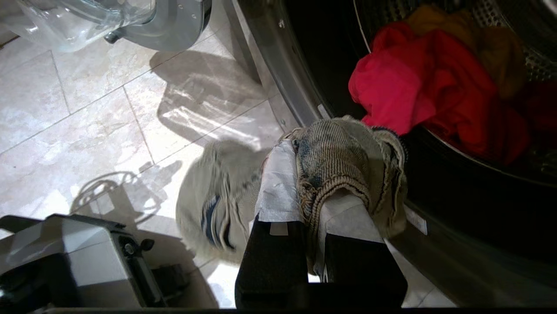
the surface at [501, 42] distance from viewpoint (inches)	17.8
the surface at [86, 29] vs the surface at [17, 64] farther	surface at [17, 64]
point-to-point distance the surface at [179, 32]–the surface at [501, 42] (inches)	21.1
depth reading for the surface at [370, 97] (inches)	14.4
foreground pick, the surface at [451, 256] vs the surface at [179, 32]	surface at [451, 256]
